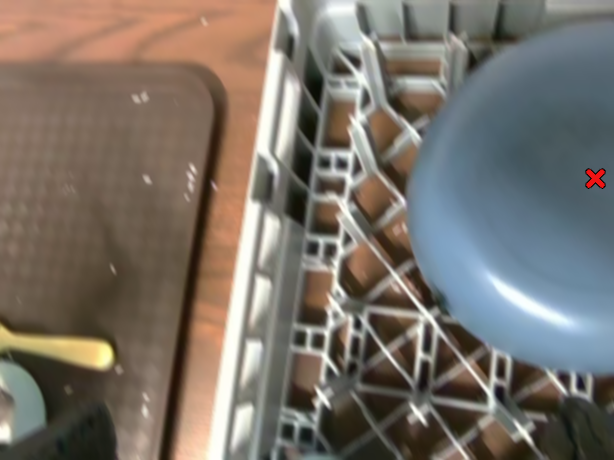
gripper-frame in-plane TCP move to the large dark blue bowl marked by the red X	5.1 inches to the right, 0.5 inches up.
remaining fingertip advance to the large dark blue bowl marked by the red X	6.2 inches.
